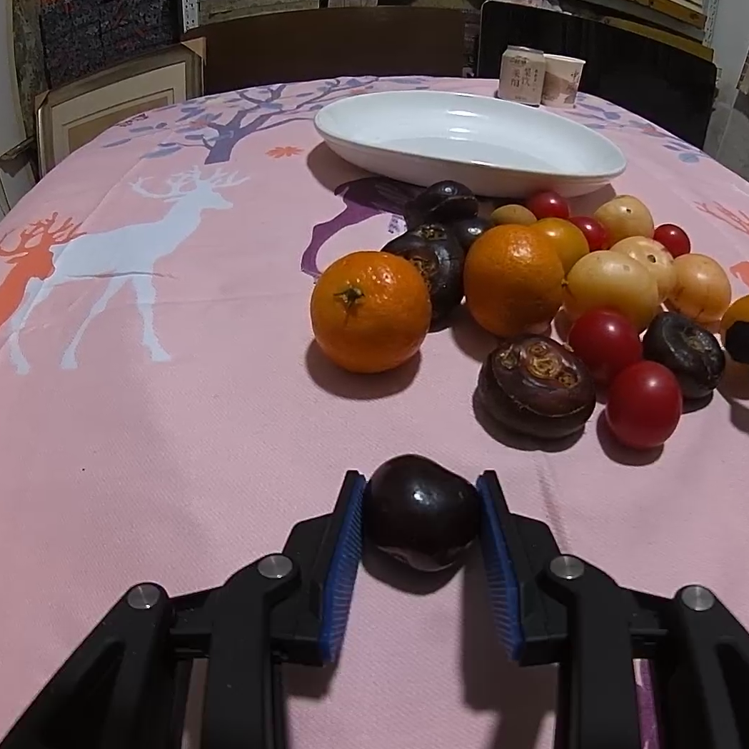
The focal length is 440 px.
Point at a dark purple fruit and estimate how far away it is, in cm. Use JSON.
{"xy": [419, 510], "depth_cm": 10.1}
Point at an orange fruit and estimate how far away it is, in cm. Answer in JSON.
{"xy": [372, 298], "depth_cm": 14.4}
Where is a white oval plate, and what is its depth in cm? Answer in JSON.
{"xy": [415, 136], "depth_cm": 36.0}
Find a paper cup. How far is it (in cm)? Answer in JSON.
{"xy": [562, 72], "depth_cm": 50.8}
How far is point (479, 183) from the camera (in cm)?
24.2
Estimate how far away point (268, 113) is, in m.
0.43
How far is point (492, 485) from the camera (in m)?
0.11
